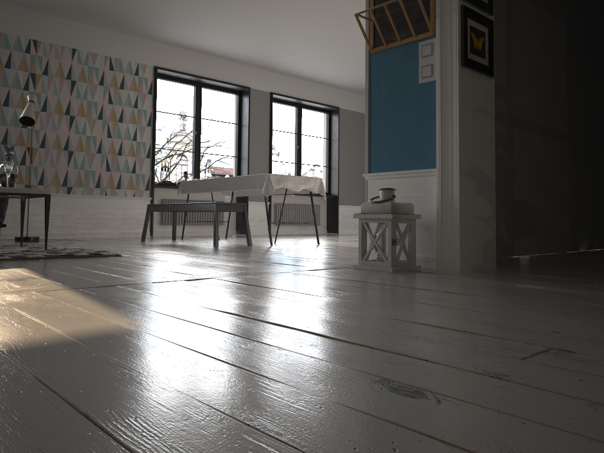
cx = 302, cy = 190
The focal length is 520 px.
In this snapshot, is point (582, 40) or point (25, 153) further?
point (25, 153)

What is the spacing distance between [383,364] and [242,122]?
852 cm

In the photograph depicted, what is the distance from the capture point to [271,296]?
193 centimetres

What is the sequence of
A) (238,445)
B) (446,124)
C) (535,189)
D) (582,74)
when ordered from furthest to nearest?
(582,74) > (535,189) > (446,124) > (238,445)

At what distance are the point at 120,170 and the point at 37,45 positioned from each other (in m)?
1.97

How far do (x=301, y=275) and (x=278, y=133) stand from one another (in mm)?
48001

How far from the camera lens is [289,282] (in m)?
2.37

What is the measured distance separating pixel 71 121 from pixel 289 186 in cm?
344

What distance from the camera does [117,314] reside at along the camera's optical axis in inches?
61.1

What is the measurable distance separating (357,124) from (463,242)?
8452 mm

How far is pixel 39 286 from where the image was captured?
212 cm

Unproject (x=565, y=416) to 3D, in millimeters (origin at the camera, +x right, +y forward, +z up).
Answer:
(388, 769, -333)

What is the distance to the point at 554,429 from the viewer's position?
72 centimetres

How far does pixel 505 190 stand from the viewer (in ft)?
14.0

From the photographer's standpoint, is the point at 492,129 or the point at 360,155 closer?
the point at 492,129

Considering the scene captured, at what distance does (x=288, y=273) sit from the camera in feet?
9.11

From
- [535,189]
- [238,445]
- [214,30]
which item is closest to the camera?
[238,445]

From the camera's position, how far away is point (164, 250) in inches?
185

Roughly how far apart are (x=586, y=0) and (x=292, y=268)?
15.6 ft

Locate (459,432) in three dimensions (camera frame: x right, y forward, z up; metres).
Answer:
(0.21, 0.70, -0.33)

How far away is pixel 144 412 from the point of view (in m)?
0.76

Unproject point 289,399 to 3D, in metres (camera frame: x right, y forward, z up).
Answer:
(-0.02, 0.83, -0.33)
